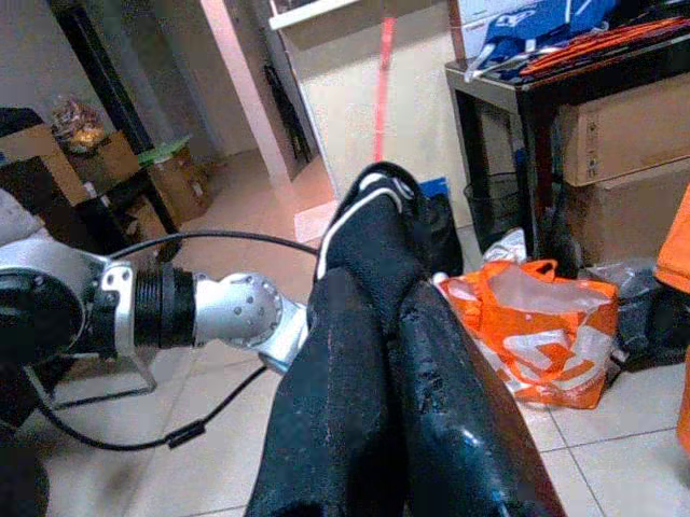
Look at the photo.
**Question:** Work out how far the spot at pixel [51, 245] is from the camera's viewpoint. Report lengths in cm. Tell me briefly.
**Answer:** Maybe 30 cm.

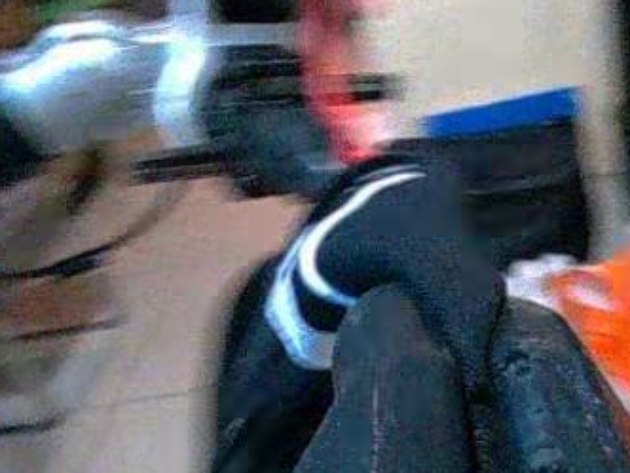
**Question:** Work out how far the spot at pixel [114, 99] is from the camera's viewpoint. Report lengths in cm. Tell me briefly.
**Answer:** Maybe 38 cm.

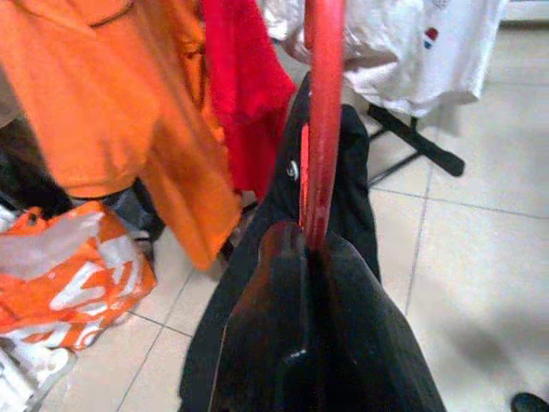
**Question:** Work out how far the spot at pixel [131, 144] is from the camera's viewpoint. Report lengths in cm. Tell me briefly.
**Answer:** Maybe 42 cm.

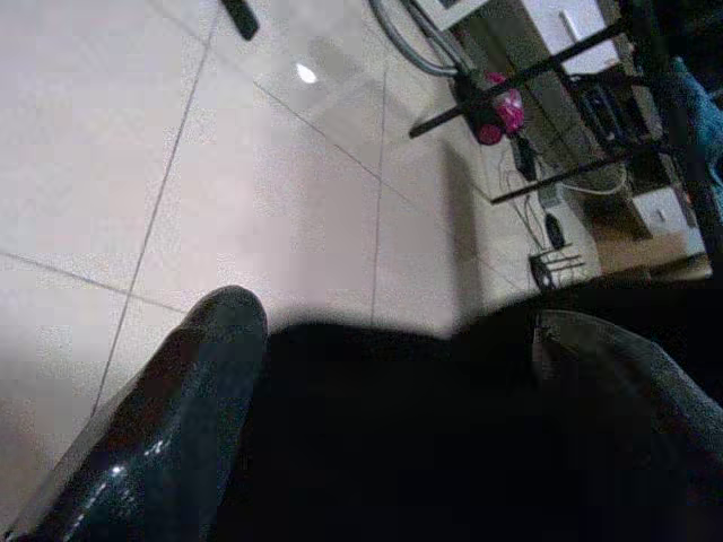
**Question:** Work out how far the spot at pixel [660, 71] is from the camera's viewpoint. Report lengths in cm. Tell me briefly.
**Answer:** Maybe 99 cm.

